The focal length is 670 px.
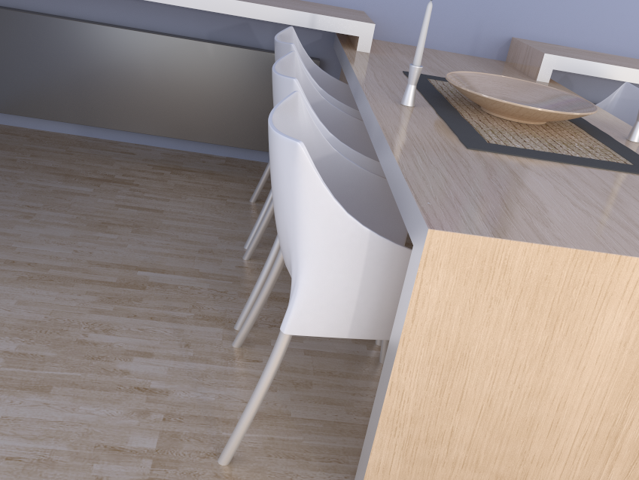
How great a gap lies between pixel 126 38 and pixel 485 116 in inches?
74.2

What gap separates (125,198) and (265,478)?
1637 mm

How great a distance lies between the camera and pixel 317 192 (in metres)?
1.32

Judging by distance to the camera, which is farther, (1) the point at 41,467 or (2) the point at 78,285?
(2) the point at 78,285

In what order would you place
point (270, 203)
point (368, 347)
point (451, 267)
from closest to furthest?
point (451, 267) < point (368, 347) < point (270, 203)

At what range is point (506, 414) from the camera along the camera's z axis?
1379 mm

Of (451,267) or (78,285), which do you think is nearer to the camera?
(451,267)

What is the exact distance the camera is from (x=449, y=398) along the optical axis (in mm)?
1355

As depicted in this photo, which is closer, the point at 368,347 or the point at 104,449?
the point at 104,449

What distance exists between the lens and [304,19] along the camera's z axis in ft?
9.27

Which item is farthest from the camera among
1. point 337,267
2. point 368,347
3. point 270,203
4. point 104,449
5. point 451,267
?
point 270,203

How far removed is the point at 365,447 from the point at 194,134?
2.30 meters

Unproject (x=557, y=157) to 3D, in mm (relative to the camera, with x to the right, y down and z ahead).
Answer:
(638, -220, 1787)

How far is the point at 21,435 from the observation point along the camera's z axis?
1548 millimetres

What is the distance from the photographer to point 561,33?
3.35 meters

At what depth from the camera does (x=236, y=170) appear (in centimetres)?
338

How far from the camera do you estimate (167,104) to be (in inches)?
131

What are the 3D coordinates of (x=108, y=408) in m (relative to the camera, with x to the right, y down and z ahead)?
(-0.53, 0.42, 1.68)

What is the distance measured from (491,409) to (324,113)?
4.09 ft

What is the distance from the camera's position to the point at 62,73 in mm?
3241

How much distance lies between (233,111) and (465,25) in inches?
48.6

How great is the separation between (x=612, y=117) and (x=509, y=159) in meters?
1.01

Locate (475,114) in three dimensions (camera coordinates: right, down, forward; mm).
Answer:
(493, -395, 2106)
